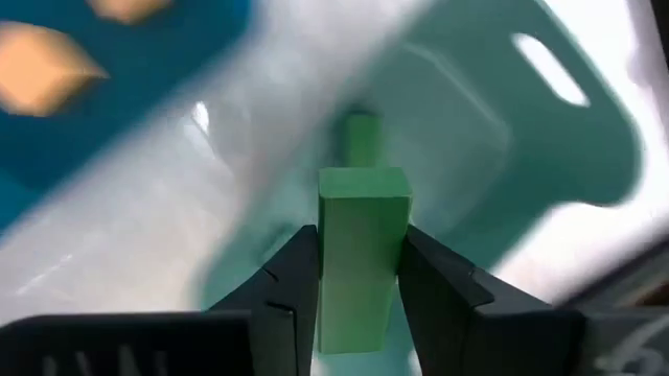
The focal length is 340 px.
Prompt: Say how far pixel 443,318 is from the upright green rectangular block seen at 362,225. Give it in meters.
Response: 0.031

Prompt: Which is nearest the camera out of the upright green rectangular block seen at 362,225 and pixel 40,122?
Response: upright green rectangular block seen at 362,225

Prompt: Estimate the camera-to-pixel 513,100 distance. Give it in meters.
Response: 0.232

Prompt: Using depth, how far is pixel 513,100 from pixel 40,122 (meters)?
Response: 0.297

